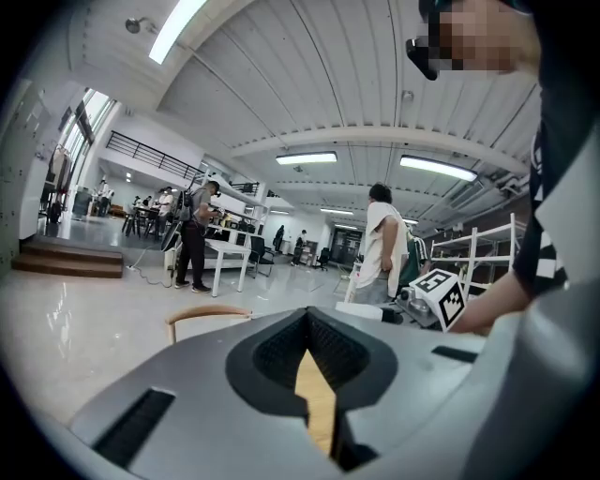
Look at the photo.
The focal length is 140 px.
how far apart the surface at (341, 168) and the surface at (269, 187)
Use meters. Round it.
around 2.4 m
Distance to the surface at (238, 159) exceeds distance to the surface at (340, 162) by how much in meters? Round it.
around 0.5 m
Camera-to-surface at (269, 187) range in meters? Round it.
around 4.3 m
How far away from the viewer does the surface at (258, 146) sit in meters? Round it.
around 2.5 m
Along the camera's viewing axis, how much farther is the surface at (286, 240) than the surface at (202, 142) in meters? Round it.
around 2.8 m
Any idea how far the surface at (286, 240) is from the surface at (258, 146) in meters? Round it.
around 3.3 m
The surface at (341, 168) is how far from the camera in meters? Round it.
around 2.9 m
